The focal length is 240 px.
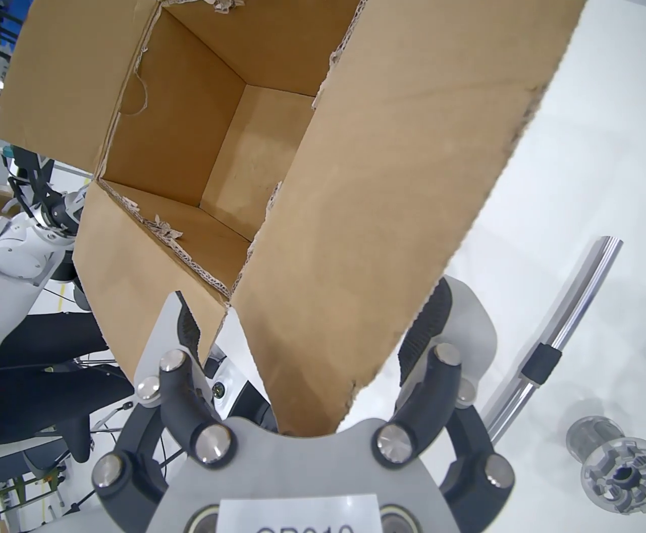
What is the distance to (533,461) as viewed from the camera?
19.7 cm

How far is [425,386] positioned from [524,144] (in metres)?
0.265

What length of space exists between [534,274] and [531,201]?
67 millimetres

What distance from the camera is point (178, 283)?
19.0 cm

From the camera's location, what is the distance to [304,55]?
0.255m

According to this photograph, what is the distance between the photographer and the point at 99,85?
25.9 cm

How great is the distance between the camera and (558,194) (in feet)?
0.656

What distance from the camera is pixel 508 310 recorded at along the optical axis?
0.711ft

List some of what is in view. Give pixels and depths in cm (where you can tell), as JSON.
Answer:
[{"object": "small greyish spool", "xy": [610, 465]}, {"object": "shiny metal rod", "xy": [554, 354], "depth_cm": 19.0}]

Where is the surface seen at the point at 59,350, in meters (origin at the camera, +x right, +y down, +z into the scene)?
(-0.684, 0.230, 0.614)

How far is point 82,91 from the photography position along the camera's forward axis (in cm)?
25.1

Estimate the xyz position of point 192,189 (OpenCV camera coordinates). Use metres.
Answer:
(-0.207, -0.124, 0.404)

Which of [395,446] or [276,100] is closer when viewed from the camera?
[395,446]

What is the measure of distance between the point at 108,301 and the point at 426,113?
0.303 m

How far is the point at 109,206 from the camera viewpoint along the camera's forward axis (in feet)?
0.853

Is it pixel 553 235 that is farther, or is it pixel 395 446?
pixel 553 235

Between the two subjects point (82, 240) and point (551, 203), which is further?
point (82, 240)

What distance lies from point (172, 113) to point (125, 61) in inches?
3.01
